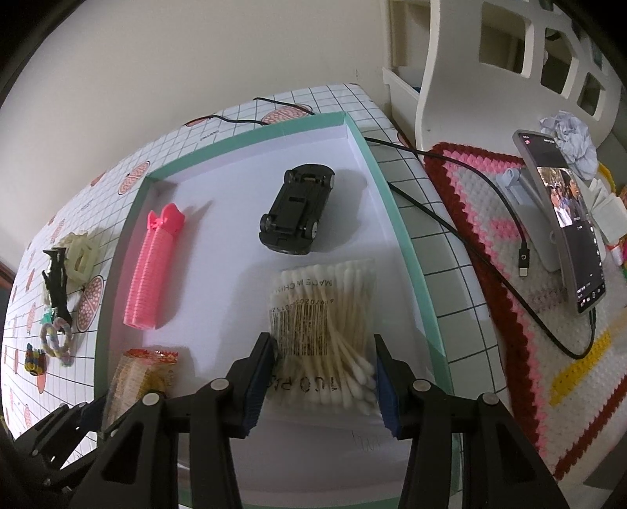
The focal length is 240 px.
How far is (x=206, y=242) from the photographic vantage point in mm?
180

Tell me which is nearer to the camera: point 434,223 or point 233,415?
point 233,415

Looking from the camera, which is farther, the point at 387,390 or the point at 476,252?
the point at 476,252

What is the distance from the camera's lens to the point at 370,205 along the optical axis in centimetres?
17.2

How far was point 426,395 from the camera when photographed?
0.070 m

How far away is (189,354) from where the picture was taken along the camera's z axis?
0.466 feet

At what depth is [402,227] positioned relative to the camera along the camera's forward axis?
0.129 m

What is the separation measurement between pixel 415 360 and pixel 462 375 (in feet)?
0.115

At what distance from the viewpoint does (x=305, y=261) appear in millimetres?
159

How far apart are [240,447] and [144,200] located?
0.253 m

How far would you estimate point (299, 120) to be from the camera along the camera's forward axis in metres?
0.198

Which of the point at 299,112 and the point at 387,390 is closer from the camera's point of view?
the point at 387,390

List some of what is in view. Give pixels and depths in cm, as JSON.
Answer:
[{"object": "black toy car", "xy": [297, 209], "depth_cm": 14.5}, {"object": "pink ribbed hair roller", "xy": [153, 266], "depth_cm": 15.7}]

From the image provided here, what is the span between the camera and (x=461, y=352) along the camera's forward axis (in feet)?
0.407

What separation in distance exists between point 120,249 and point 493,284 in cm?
31.5

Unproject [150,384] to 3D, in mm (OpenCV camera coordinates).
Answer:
(-108, 70, 116)

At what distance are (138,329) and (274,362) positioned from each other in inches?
5.37

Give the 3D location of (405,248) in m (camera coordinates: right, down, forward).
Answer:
(0.049, -0.015, 0.129)
